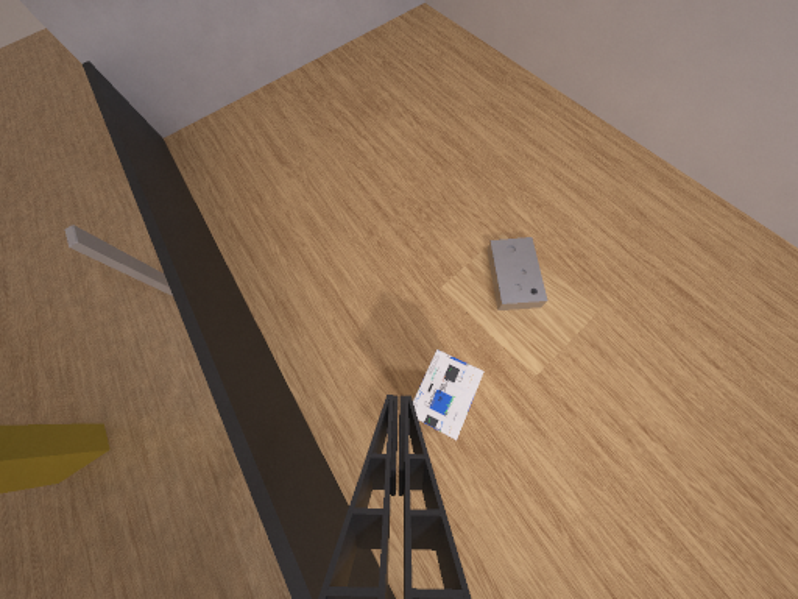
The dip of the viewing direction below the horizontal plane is 68°.
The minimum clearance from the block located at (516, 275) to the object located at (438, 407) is 0.19 m.
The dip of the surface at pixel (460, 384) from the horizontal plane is 0°.
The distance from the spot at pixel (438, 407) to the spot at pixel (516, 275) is 0.39 m.
